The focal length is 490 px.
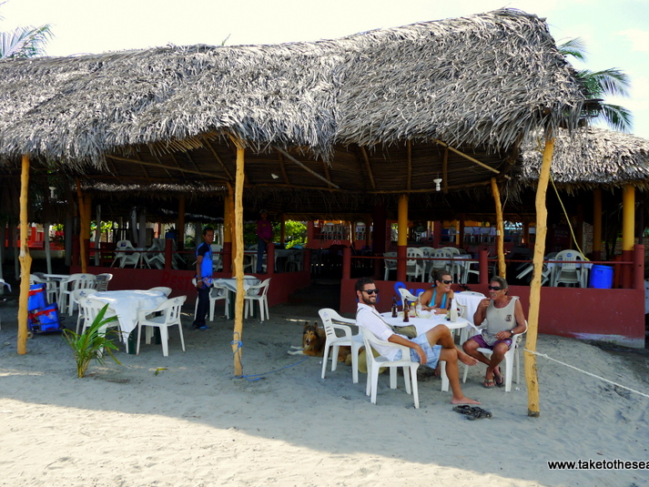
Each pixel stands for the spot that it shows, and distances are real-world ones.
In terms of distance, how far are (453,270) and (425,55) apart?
431 centimetres

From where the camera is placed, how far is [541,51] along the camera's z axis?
18.3ft

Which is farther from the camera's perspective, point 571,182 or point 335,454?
point 571,182

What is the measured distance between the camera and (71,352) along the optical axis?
5.98 metres

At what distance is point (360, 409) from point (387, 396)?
453 mm

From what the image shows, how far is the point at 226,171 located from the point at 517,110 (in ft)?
16.5

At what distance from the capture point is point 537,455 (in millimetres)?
3415

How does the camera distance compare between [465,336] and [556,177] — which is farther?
[556,177]

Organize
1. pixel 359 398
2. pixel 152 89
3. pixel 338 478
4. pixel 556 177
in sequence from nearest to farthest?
pixel 338 478
pixel 359 398
pixel 152 89
pixel 556 177

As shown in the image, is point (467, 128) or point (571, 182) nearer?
point (467, 128)

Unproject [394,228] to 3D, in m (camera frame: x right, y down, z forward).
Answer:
(3.26, -0.68, 22.83)

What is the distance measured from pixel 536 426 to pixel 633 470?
77 centimetres

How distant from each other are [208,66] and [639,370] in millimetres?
7041

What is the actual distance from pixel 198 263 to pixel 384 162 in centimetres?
335

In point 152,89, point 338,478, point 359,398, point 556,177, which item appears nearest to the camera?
point 338,478

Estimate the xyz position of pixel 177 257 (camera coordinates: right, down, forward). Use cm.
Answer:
(-368, 34, 1231)

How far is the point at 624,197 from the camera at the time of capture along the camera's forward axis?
8472mm

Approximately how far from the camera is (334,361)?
5422 mm

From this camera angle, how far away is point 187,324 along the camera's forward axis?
7861mm

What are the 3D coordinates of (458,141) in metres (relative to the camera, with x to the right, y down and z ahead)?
(1.40, -1.07, 5.13)

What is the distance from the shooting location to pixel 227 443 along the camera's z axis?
3.48 metres

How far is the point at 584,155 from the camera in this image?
8.43 meters

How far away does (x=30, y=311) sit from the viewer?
6.68m
